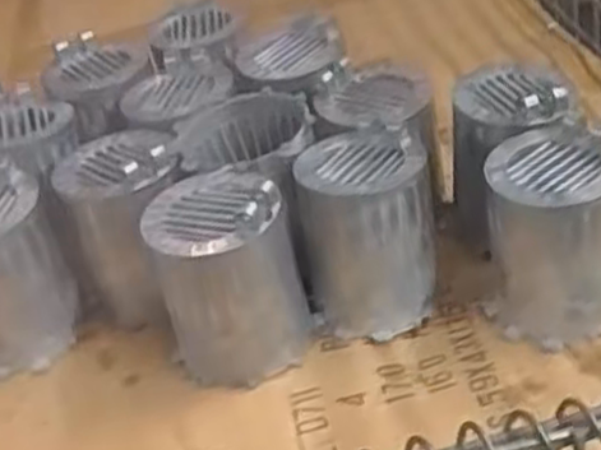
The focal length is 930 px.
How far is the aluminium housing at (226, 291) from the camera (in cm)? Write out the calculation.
Opposite edges: (195, 175), (259, 383)
Real size ≈ 14.3 cm
Size in pixels = √((259 - 195)² + (383 - 175)²) = 218 px
Distance from the camera = focal length · real size / size in pixels = 930 · 14.3 / 218 = 61.0 cm
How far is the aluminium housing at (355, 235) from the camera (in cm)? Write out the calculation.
Opposite edges: (355, 131), (379, 342)
Real size ≈ 14.6 cm
Size in pixels = √((379 - 355)² + (342 - 131)²) = 212 px
Distance from the camera = focal length · real size / size in pixels = 930 · 14.6 / 212 = 64.0 cm
